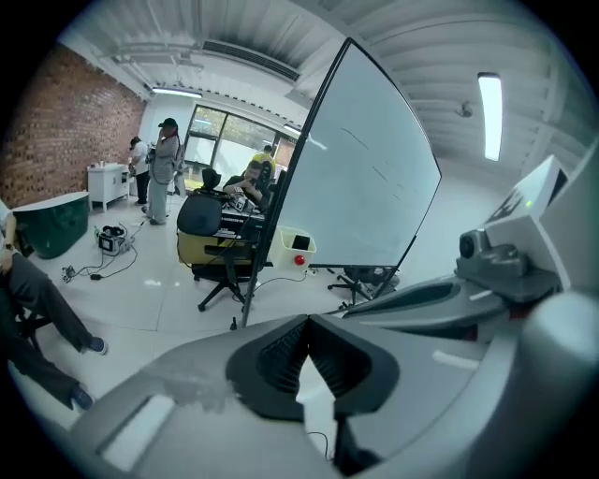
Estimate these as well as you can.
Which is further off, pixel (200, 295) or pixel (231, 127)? pixel (231, 127)
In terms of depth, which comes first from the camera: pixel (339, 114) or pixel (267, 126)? pixel (339, 114)
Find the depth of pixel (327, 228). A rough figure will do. roughly 53cm
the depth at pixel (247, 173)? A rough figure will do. roughly 139cm
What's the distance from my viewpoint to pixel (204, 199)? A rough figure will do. roughly 69cm
